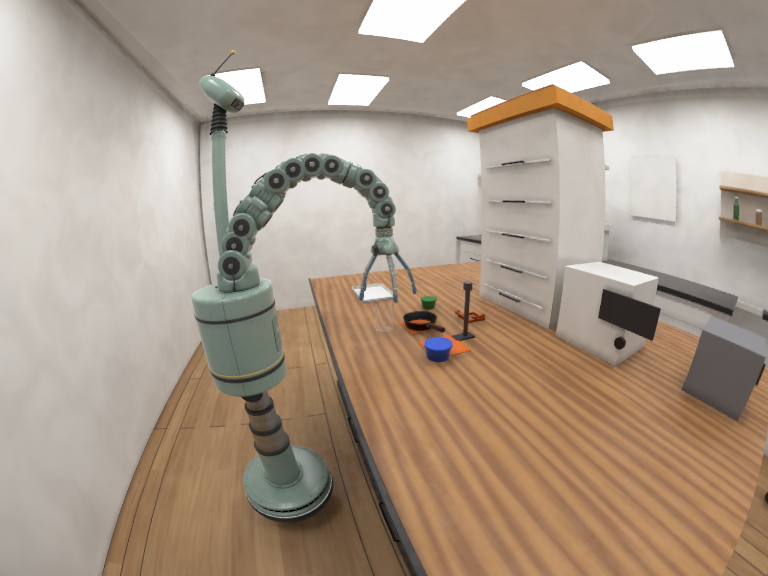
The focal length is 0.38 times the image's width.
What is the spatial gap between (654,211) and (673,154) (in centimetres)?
72.2

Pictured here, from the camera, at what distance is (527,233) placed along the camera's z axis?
47.16 inches

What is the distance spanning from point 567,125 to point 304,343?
3052 mm

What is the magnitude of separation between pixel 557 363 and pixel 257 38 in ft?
9.47

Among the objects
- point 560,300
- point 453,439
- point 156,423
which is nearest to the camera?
point 453,439

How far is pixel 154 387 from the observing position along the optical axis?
176.5 cm

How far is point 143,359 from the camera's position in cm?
168.9

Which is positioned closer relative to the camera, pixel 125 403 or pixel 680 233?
pixel 125 403

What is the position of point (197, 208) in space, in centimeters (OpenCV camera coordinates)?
(-261.4, -111.4, 338.7)

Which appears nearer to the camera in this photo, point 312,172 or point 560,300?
point 312,172

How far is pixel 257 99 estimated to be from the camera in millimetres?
2778

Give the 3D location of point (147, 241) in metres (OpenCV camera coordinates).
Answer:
(-2.096, -0.412, 1.954)

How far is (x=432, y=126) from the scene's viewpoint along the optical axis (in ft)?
13.79

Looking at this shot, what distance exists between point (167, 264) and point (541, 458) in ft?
10.59

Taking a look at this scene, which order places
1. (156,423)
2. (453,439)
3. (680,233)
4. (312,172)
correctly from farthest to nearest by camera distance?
1. (680,233)
2. (156,423)
3. (312,172)
4. (453,439)

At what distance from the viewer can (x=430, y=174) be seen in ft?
14.46

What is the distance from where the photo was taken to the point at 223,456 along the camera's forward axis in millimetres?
1466

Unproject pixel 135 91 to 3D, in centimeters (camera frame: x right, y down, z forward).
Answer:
(-207.7, -164.2, 137.8)

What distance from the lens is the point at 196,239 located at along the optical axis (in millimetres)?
3335

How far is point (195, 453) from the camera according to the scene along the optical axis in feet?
4.72

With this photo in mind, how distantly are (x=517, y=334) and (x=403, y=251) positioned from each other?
3573 mm

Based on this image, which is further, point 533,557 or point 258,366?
point 258,366

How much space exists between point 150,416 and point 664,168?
5416mm
